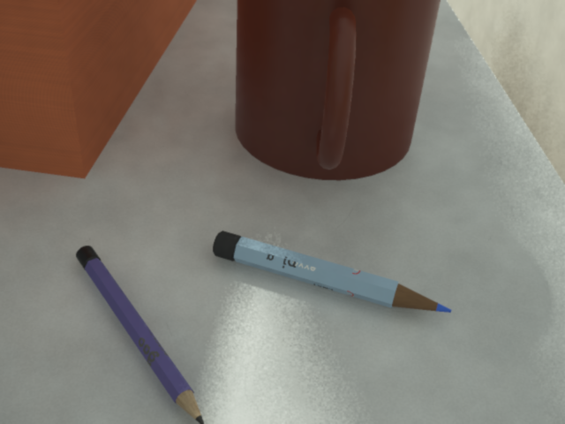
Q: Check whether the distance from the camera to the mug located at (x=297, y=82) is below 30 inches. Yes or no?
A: yes
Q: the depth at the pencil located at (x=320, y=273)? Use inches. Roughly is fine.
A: 10 inches
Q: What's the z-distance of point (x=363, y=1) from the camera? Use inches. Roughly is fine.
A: 10 inches
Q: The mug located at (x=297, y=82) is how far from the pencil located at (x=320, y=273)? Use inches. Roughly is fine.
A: 3 inches
